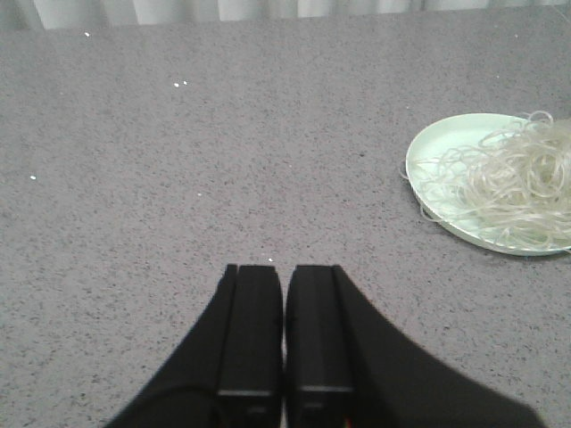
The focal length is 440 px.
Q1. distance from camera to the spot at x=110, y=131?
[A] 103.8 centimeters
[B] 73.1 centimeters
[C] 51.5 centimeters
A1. C

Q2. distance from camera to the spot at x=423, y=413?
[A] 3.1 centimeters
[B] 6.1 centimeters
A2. B

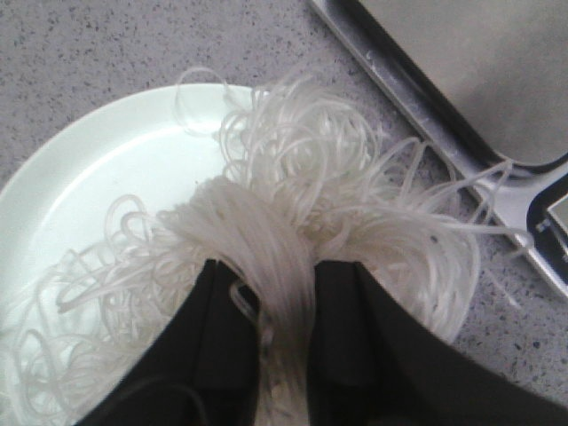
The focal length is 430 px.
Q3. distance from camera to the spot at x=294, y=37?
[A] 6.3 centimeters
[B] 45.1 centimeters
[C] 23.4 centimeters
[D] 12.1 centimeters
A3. C

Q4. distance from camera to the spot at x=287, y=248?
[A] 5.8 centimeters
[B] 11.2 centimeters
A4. B

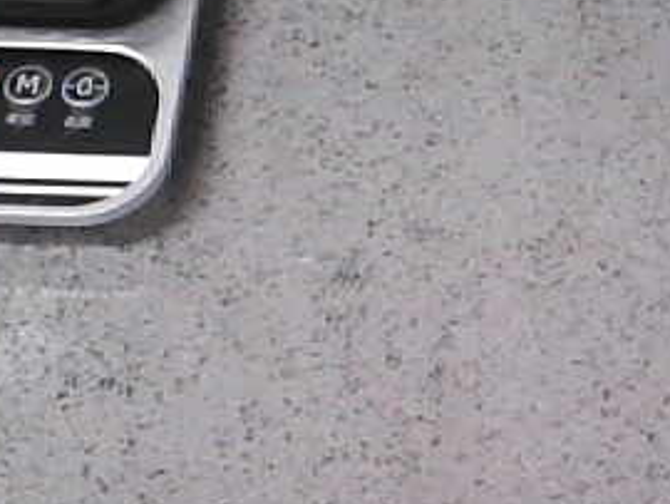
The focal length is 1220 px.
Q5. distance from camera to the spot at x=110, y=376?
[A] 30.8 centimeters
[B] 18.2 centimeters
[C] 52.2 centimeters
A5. A

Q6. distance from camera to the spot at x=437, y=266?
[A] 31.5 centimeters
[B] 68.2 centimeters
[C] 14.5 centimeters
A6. A

